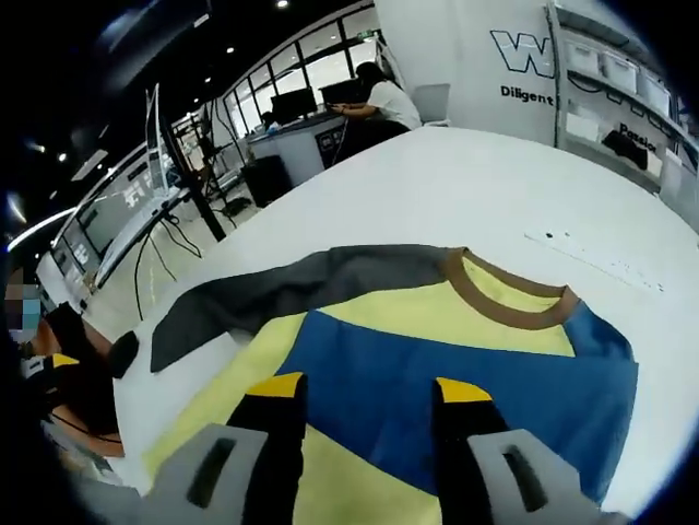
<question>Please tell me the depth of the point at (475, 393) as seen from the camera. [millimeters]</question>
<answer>85 mm</answer>
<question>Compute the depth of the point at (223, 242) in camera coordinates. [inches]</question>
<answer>16.2 in</answer>
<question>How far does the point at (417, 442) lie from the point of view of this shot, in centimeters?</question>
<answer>15.0 cm</answer>
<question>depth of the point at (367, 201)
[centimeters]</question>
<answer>41.7 cm</answer>
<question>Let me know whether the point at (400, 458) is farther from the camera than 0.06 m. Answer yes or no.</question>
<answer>yes</answer>
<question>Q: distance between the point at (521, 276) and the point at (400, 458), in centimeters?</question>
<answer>26.1 cm</answer>
